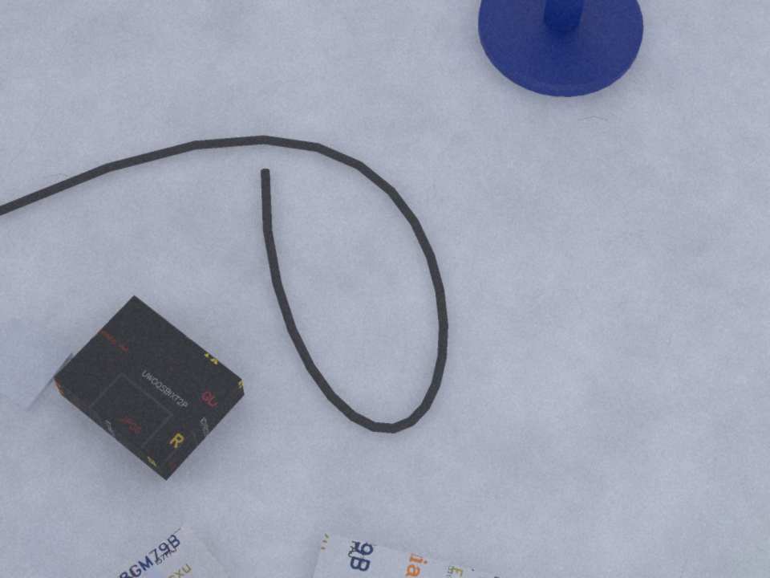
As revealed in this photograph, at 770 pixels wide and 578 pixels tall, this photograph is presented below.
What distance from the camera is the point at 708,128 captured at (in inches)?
41.58

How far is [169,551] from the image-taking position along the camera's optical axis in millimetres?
885

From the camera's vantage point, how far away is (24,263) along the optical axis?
3.278 feet

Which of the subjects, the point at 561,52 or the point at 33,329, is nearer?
the point at 33,329

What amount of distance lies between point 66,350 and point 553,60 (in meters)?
0.40

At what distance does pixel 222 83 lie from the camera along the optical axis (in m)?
1.06

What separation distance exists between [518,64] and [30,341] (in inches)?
15.59

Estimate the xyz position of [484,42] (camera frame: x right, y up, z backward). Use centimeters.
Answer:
(7.2, 18.0, -107.1)

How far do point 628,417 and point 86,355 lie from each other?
1.163ft

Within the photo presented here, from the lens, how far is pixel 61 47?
3.526 ft

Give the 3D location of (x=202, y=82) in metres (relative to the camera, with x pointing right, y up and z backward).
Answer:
(-0.133, 0.150, -1.064)

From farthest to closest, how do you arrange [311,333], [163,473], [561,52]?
[561,52]
[311,333]
[163,473]

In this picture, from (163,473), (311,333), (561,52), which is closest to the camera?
(163,473)

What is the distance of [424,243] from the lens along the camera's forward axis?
1.00 metres

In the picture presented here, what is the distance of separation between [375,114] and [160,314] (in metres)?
0.21

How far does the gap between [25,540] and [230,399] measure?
0.15 m

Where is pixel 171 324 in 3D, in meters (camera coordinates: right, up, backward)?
(-0.139, -0.023, -0.950)

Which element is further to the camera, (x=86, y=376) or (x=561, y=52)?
(x=561, y=52)

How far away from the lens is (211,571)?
88.0 cm

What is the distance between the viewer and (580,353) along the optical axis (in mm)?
979

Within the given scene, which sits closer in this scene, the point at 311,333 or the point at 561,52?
the point at 311,333

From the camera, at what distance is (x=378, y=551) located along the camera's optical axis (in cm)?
90.4

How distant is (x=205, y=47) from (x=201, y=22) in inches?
0.91
